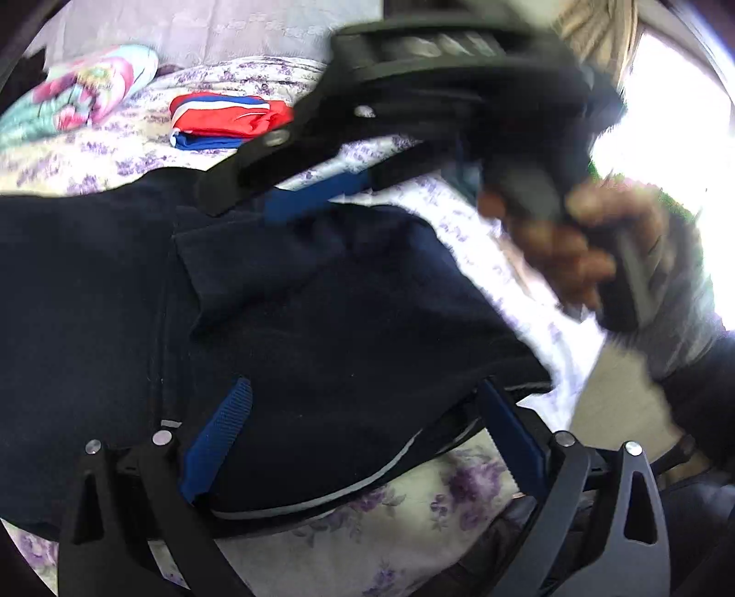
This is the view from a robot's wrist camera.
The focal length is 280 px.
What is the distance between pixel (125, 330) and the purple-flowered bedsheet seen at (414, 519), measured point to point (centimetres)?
16.9cm
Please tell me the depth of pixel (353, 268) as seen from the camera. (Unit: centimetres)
17.7cm
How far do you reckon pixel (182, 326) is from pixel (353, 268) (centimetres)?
10.6cm
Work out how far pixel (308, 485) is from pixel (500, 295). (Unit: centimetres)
31.7cm
